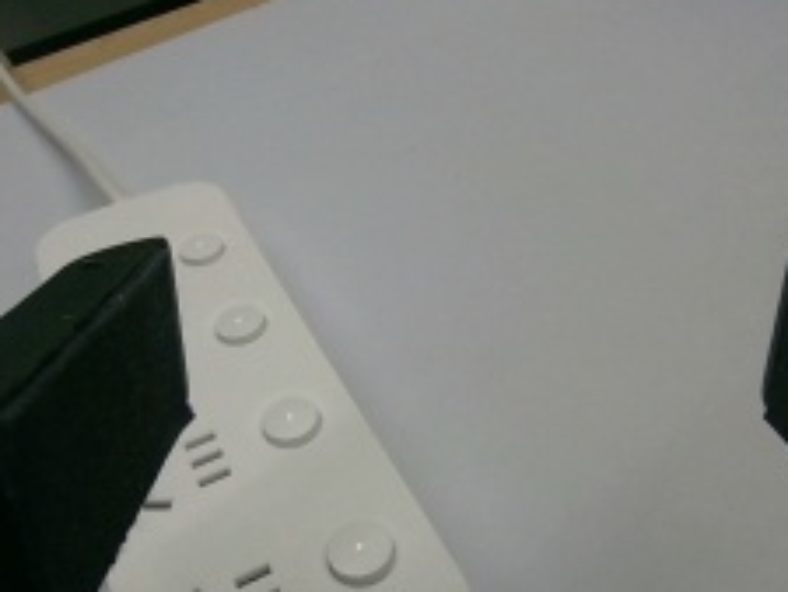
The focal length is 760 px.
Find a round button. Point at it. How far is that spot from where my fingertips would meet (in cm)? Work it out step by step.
Where the fingertips would meet: at (457, 282), depth ≈ 10.8 cm
Round button: at (358, 548), depth ≈ 16.7 cm
Ahead = object depth − fingertip depth = 16.7 − 10.8 = 5.9 cm
Right of the fingertips ≈ -1.9 cm
Down from the fingertips ≈ 5.6 cm
Straight-line distance = √(ahead² + right² + down²) = √(5.9² + (-1.9)² + 5.6²) = 8.4 cm
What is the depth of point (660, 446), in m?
0.217
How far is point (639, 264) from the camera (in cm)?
27.8
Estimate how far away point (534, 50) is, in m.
0.422
